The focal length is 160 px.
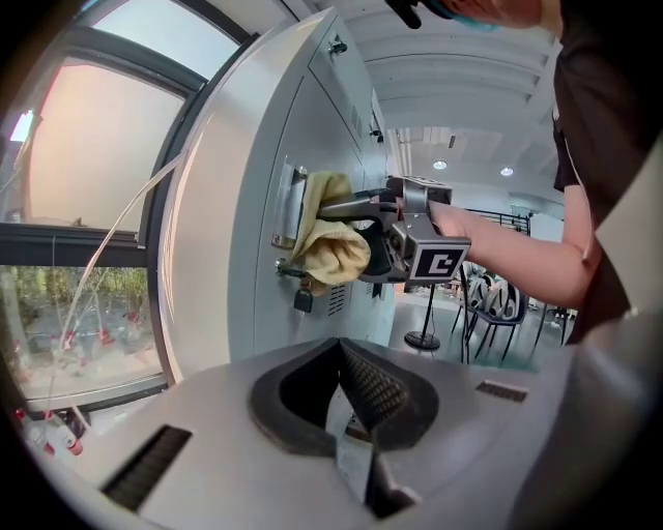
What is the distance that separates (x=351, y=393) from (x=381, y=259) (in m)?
0.141

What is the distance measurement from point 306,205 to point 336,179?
0.061 meters

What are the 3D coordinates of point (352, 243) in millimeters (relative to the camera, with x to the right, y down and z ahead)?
(22, -22, 174)

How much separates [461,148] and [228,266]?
5.609 metres

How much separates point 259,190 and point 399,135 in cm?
504.5

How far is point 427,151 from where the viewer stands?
3.572m

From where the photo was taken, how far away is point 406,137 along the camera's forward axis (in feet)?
10.997

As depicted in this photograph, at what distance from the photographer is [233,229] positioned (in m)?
0.119

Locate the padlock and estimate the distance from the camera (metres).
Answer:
(303, 299), 0.172 metres

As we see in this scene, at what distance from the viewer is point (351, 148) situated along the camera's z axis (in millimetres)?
312

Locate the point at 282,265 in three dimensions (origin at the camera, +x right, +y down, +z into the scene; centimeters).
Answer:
(-6.0, 0.3, 17.7)

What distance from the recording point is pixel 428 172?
422.0 centimetres

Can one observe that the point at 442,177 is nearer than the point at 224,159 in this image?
No

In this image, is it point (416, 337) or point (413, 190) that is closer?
point (413, 190)

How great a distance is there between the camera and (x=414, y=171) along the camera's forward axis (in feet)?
14.479

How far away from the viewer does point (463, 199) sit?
397.7 cm

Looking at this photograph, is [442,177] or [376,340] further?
[442,177]

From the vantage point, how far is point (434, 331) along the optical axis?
5.929 ft
